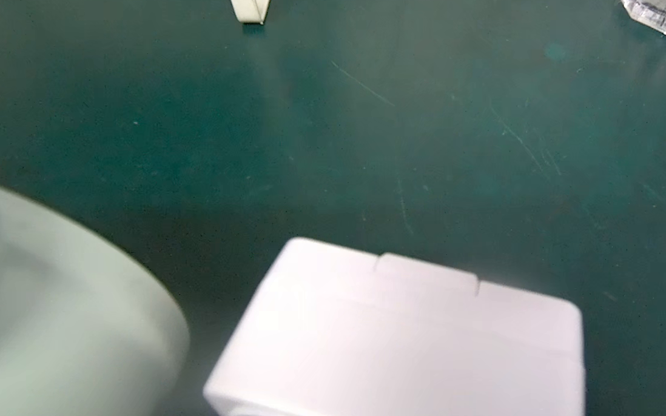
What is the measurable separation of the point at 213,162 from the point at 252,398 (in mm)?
132

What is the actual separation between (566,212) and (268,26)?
0.620 ft

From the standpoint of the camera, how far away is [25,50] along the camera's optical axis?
257 mm

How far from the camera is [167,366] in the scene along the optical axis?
9.6cm

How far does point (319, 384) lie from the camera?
0.235 ft

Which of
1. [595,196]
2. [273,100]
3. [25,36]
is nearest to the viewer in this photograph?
[595,196]

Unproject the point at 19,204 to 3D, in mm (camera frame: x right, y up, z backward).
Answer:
(-50, 0, -82)

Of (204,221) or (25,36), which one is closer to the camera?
(204,221)

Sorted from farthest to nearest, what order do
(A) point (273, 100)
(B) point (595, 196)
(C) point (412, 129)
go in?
1. (A) point (273, 100)
2. (C) point (412, 129)
3. (B) point (595, 196)

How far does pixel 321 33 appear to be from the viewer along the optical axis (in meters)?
0.239

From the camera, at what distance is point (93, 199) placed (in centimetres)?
18.7

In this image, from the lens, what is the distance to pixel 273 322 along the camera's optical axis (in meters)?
0.080

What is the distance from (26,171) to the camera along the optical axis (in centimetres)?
20.2

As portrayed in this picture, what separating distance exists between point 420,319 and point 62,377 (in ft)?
0.197

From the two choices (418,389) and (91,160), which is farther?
(91,160)

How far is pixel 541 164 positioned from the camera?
6.40 inches

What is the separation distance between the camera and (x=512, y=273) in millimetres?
136

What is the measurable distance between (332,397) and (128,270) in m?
0.048

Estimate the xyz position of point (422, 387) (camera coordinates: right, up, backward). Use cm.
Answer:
(1.6, -2.9, -6.8)

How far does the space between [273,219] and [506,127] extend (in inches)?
4.32

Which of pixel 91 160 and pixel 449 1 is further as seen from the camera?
pixel 449 1

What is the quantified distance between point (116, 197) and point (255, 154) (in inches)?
2.14

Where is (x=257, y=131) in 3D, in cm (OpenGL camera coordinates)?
(-3.1, 3.2, -19.9)
